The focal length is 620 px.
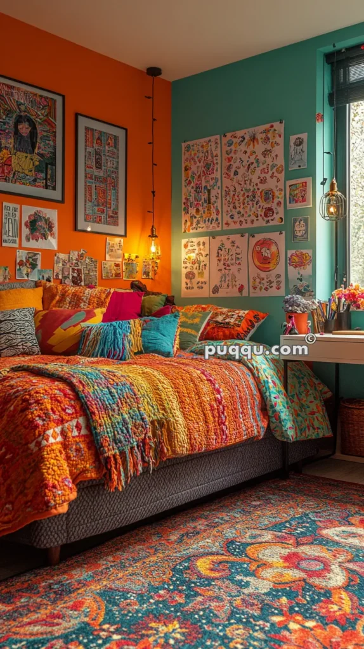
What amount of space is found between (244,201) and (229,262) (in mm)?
424

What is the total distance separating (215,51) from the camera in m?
4.07

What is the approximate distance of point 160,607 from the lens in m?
1.76

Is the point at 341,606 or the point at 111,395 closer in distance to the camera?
the point at 341,606

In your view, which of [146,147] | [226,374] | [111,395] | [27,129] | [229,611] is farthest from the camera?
[146,147]

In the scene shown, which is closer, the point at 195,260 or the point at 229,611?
the point at 229,611

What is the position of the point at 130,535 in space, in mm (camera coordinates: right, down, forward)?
(-199, 811, 2373)

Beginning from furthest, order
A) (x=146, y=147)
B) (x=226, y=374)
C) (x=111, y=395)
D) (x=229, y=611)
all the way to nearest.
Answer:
(x=146, y=147)
(x=226, y=374)
(x=111, y=395)
(x=229, y=611)

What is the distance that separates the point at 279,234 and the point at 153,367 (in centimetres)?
174

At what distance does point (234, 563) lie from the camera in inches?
82.0

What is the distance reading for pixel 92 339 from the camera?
3146 mm

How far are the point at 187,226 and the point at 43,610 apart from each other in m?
3.22

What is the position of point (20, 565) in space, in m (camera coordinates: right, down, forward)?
(-0.54, 0.80, 2.06)

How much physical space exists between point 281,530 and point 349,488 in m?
0.74

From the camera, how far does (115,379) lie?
2297mm

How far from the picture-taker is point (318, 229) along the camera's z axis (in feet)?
12.5

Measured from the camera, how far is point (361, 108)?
380cm

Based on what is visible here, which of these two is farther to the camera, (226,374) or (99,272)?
(99,272)

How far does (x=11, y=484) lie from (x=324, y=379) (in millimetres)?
2399

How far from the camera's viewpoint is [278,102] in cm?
400

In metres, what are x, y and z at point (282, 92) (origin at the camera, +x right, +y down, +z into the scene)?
(0.65, -1.50, 3.98)

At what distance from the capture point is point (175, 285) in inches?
183

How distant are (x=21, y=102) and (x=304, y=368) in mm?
2265
